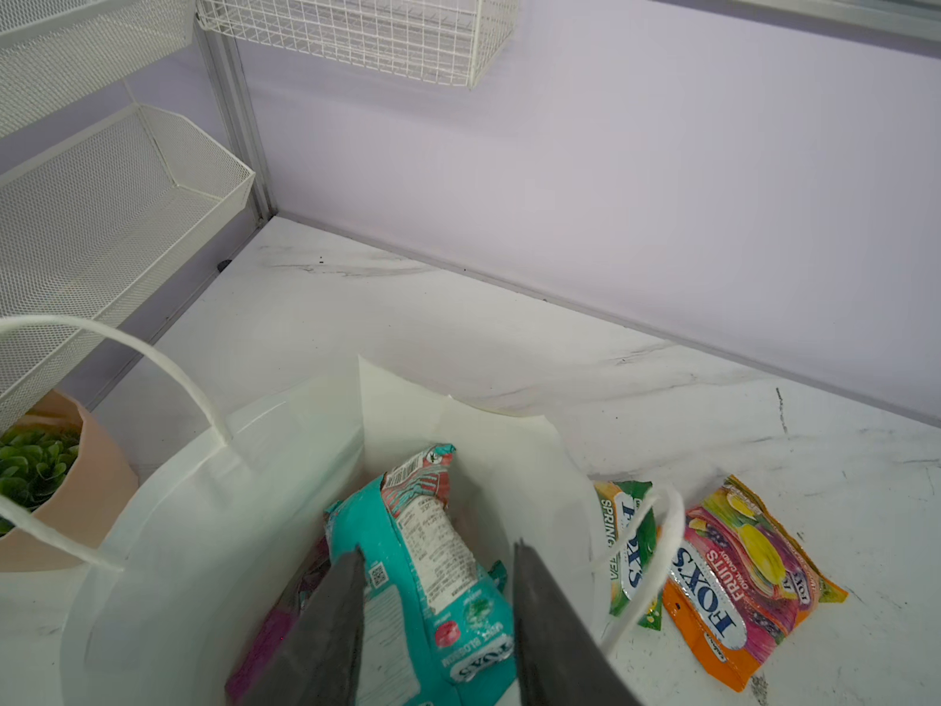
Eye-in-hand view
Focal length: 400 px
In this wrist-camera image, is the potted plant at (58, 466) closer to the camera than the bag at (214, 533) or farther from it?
farther

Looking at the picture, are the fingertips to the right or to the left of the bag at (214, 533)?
right

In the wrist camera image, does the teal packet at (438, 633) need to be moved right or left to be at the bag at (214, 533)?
left

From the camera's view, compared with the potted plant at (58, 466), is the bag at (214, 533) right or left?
right

